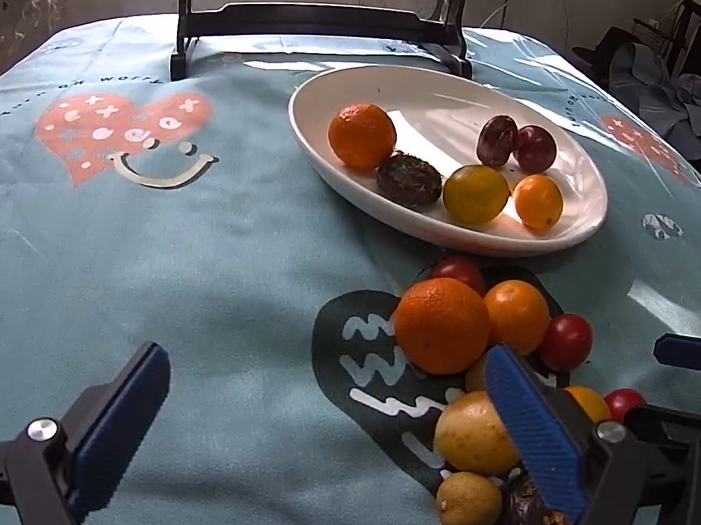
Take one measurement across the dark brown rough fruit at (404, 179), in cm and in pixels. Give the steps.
Real span ≈ 4.2 cm
Edge pixels: (378, 168), (440, 194)
Apparent span = √((440 − 378)² + (194 − 168)²) = 67 px
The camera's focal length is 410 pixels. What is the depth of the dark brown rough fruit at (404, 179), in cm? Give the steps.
Depth = focal length × real span / apparent span = 410 × 4.2 / 67 = 25.7 cm
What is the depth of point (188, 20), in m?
0.408
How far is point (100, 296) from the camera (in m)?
0.188
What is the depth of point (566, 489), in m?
0.060
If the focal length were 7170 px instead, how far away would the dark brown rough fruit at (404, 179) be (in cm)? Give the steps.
Depth = focal length × real span / apparent span = 7170 × 4.2 / 67 = 449.5 cm
